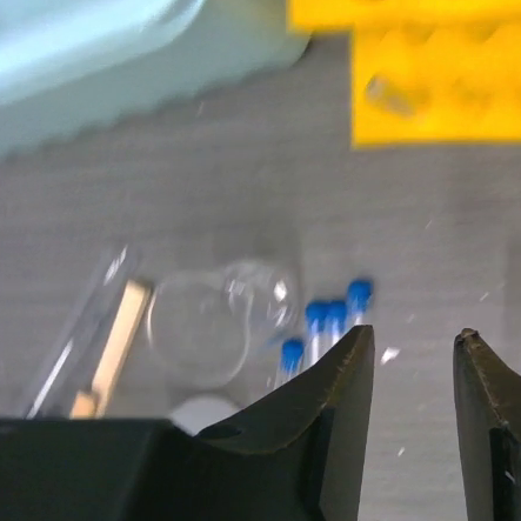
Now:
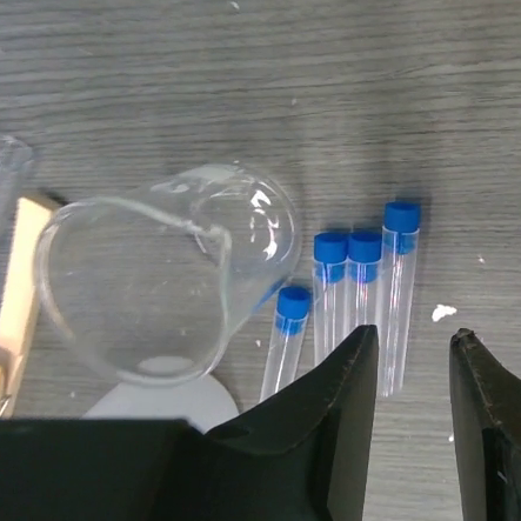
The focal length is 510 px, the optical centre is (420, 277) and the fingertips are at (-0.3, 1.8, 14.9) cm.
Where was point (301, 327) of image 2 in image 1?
[297, 367]
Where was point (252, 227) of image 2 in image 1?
[268, 300]
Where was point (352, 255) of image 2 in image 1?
[329, 316]
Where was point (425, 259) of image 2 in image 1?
[375, 319]
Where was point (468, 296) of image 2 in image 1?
[403, 344]
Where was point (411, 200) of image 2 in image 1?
[365, 280]
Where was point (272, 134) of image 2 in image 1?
[281, 243]
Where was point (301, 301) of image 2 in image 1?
[297, 348]
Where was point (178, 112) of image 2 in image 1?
[227, 231]
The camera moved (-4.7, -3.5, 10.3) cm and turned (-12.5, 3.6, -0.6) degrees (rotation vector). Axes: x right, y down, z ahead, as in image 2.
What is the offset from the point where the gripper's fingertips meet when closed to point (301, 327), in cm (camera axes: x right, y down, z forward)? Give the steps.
Match in image 1: (297, 367)
Lens distortion: small
With the camera's turn undone = (297, 367) rotated by (12.5, -3.6, 0.6) degrees = (264, 254)
Parallax in y = 254 - 327 = -73 px
Pixels from centre = 254 - 277 = -23 px
Depth = (focal length * move down - pixels from centre * move ahead) / parallax = (510 * (-3.5) - (-23) * 10.3) / (-73) = (-1785 - (-236.9)) / (-73) = -1548.1 / (-73) = 21.2 cm
Right of the camera = (x - centre x) * depth / focal length = (301 - 420) * 21.2 / 510 = -4.9 cm
Down from the camera = (y - centre y) * depth / focal length = (327 - 277) * 21.2 / 510 = 2.1 cm
From the fingertips = (right, down, depth) - fingertips = (-4.9, 2.1, 21.2) - (-0.3, 1.8, 14.9) = (-4.6, 0.3, 6.3) cm
Between the fingers? no
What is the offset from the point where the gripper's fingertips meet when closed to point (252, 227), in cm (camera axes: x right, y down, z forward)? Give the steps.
Match in image 1: (268, 300)
Lens distortion: small
With the camera's turn undone = (268, 300) rotated by (12.5, -3.6, 0.6) degrees = (230, 185)
Parallax in y = 185 - 227 = -42 px
Pixels from centre = 185 - 277 = -92 px
Depth = (focal length * move down - pixels from centre * move ahead) / parallax = (510 * (-3.5) - (-92) * 10.3) / (-42) = (-1785 - (-947.6)) / (-42) = -837.4 / (-42) = 19.9 cm
Right of the camera = (x - centre x) * depth / focal length = (252 - 420) * 19.9 / 510 = -6.6 cm
Down from the camera = (y - centre y) * depth / focal length = (227 - 277) * 19.9 / 510 = -2.0 cm
From the fingertips = (right, down, depth) - fingertips = (-6.6, -2.0, 19.9) - (-0.3, 1.8, 14.9) = (-6.3, -3.8, 5.0) cm
Between the fingers? no
